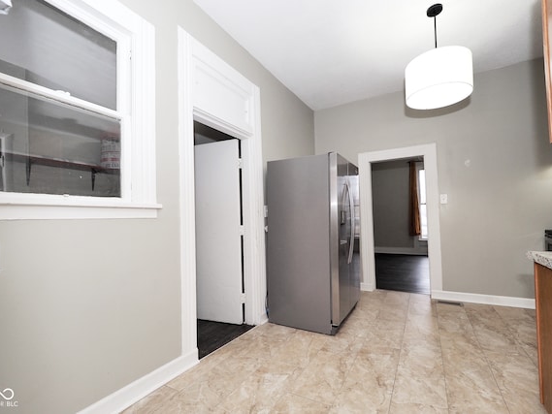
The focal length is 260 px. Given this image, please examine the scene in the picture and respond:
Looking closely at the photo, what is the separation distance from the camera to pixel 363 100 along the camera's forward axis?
3.90 m

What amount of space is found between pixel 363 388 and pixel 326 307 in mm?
826

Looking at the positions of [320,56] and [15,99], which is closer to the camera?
[15,99]

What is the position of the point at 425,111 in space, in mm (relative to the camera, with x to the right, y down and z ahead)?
(2025, -1296, 3443)

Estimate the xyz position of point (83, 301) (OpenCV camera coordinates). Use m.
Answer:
(-0.99, 0.49, 1.39)

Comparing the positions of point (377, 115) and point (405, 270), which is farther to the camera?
point (405, 270)

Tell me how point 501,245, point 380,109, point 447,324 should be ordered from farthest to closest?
point 380,109
point 501,245
point 447,324

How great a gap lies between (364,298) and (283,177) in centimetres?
203

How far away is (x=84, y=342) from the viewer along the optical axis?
1386mm

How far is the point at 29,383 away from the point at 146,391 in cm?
64

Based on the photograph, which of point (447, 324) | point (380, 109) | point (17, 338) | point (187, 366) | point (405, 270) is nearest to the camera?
point (17, 338)

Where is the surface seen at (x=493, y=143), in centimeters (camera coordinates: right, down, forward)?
(264, -77, 306)

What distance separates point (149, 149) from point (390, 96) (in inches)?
133

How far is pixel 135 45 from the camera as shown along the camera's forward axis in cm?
170

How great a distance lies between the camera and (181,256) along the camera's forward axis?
191cm

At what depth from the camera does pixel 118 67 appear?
65.7 inches

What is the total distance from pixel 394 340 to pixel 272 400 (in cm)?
125

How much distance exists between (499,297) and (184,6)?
14.3 feet

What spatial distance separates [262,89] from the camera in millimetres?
2958

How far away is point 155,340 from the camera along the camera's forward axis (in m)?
1.72

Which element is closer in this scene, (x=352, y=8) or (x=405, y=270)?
(x=352, y=8)

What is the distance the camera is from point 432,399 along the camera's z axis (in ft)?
4.88

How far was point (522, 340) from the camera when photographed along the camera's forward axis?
2117 millimetres
